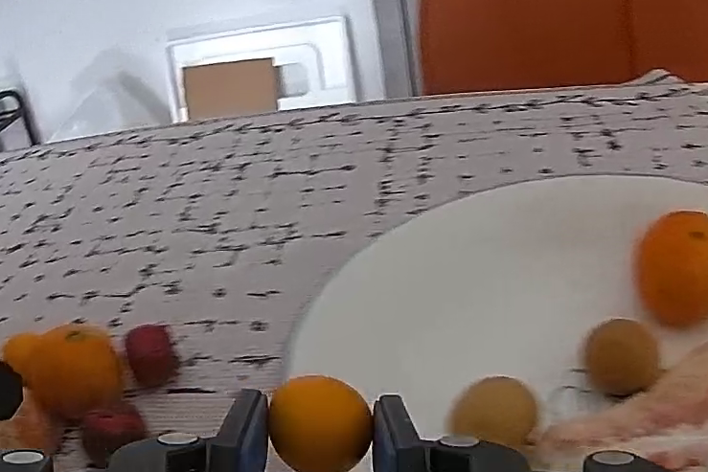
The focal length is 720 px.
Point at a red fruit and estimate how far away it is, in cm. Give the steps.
Position in the image: (148, 347)
Endpoints: (141, 325), (161, 386)
Apparent size = sqrt((161 - 141)^2 + (386 - 325)^2) = 64 px
Physical size: about 2.5 cm
Distance = focal length * physical size / apparent size = 720 * 2.5 / 64 = 28.1 cm
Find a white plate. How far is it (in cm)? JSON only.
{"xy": [498, 281], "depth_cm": 27.1}
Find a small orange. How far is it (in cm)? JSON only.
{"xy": [73, 364], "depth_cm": 25.3}
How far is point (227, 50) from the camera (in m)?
1.73
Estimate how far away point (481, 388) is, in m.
0.20
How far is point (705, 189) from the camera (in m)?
0.26
